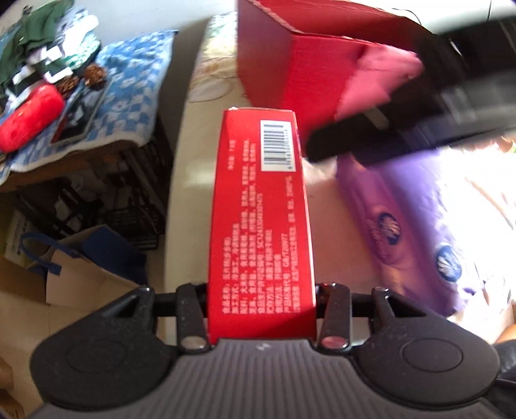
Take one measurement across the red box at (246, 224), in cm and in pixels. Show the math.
True size: about 4.2 cm
Edges: (211, 226), (308, 222)
Size in pixels = sqrt((308 - 211)^2 + (226 - 222)^2) = 97 px
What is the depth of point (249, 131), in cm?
12.0
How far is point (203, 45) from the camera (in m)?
0.36
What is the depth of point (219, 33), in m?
0.39
